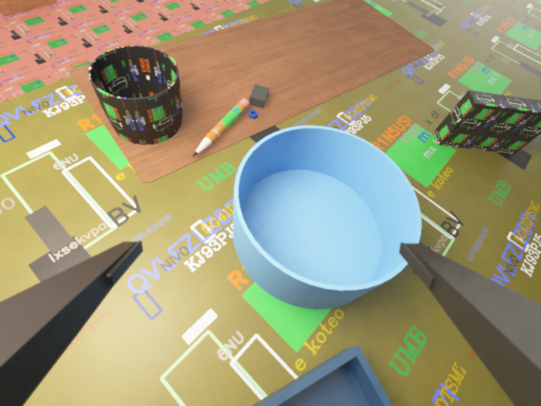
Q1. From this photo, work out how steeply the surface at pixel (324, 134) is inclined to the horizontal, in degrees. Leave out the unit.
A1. 89

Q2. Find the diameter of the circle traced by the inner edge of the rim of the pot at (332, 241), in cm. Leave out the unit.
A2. 18.9

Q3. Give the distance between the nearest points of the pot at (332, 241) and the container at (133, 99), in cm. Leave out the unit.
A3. 13.0

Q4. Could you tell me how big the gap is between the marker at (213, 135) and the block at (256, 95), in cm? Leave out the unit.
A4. 0.7

